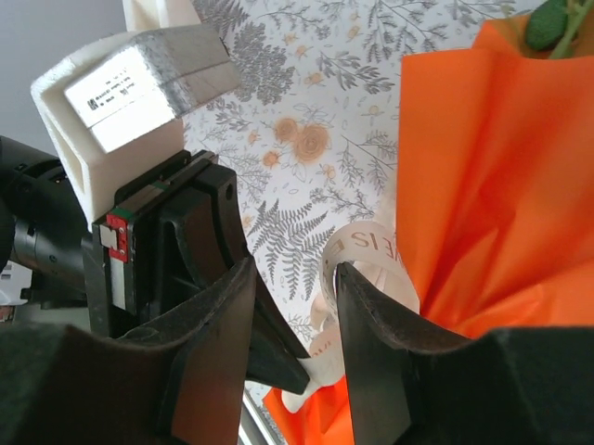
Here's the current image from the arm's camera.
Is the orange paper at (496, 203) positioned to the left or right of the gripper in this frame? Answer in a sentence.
With respect to the fingers, the orange paper is located on the right.
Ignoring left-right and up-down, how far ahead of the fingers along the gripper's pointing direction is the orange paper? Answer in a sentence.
The gripper's remaining advance to be level with the orange paper is 4 in.
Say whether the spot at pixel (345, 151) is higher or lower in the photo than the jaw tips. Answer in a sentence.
The spot at pixel (345, 151) is higher in the photo.
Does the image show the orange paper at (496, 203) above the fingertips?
Yes.
